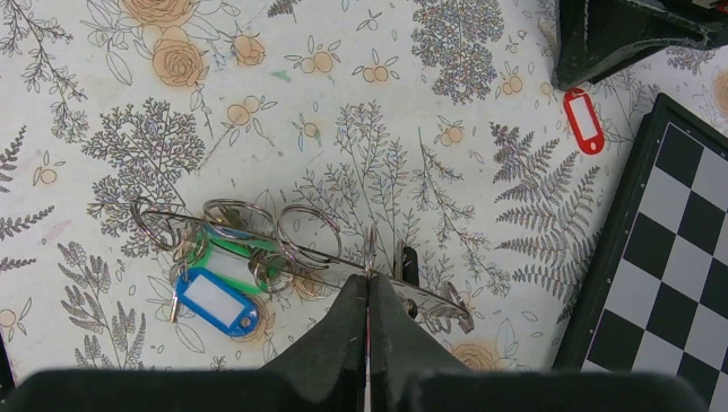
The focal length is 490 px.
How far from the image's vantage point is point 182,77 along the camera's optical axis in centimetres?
27.6

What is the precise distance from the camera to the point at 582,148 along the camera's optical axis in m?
0.344

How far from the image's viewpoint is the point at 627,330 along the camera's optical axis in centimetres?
31.3

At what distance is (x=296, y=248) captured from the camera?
0.277m

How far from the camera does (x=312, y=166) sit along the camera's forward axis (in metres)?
0.290

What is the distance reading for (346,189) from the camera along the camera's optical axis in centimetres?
29.4

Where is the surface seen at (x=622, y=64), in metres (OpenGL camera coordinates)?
(0.167, 0.091, -0.315)

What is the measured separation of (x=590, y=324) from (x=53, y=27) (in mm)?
355

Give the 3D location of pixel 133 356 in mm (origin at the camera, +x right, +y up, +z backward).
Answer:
(-120, -79, -253)

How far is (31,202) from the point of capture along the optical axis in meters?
0.249

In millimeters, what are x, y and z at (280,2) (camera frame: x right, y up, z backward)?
(-50, 121, -297)

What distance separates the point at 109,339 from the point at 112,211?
0.067 meters

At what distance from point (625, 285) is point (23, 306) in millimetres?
351

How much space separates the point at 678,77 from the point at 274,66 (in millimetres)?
309

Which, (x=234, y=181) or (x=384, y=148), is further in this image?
(x=384, y=148)

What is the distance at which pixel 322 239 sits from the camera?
0.287m

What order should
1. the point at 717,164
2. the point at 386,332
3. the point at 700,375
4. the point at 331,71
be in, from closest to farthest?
the point at 386,332 → the point at 331,71 → the point at 700,375 → the point at 717,164

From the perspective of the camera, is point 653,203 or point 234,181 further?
point 653,203

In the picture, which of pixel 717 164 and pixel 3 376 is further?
pixel 717 164

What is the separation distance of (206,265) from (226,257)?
0.011 metres

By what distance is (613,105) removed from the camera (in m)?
0.356

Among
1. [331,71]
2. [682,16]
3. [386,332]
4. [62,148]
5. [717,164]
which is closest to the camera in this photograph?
[386,332]

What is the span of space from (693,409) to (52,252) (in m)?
0.283
